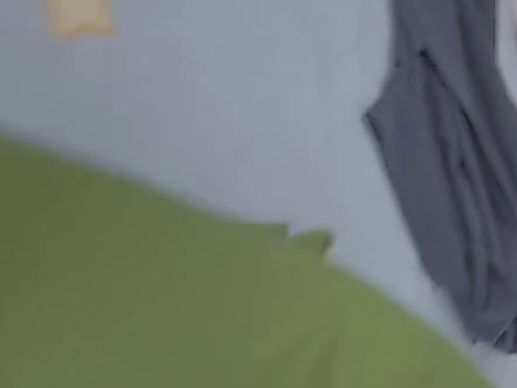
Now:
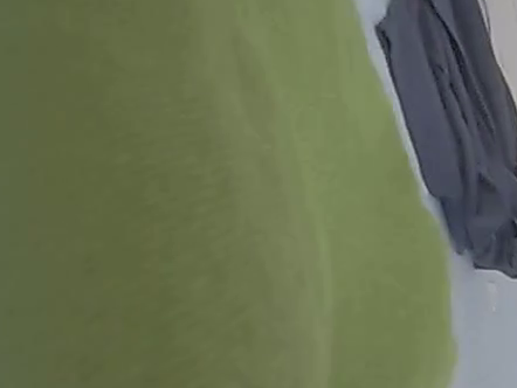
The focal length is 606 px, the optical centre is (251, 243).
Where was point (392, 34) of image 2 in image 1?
[385, 120]
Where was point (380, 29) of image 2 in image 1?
[370, 118]
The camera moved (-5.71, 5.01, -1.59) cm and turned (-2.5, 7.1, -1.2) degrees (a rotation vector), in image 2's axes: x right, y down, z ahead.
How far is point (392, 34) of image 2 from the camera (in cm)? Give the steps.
In image 1: (385, 120)
Lens distortion: too large to triangulate
Depth: about 39.9 cm
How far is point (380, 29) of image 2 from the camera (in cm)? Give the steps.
In image 1: (370, 118)
Lens distortion: too large to triangulate
Depth: about 39.1 cm
